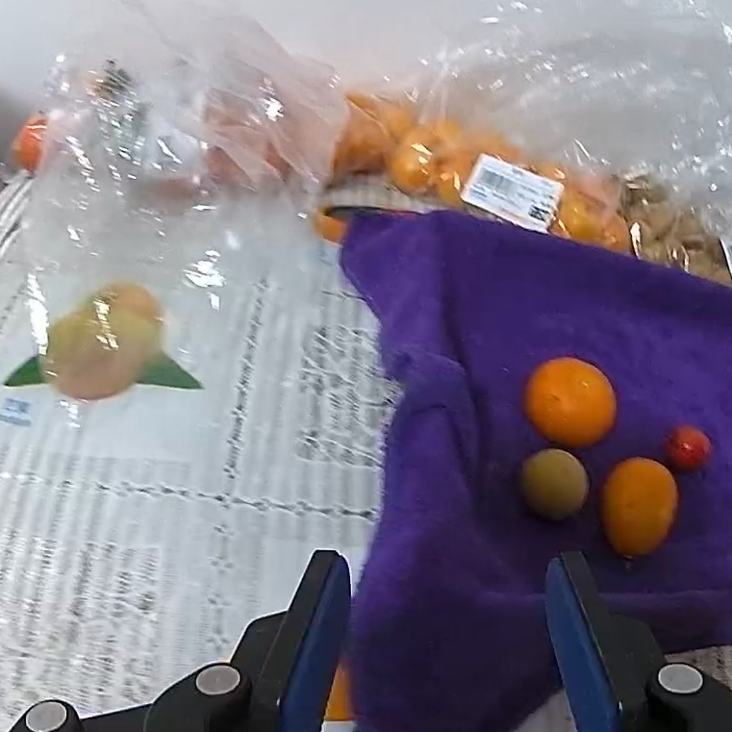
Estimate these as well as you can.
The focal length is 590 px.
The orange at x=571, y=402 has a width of 42 millimeters.
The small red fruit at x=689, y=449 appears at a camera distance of 263 millimeters.
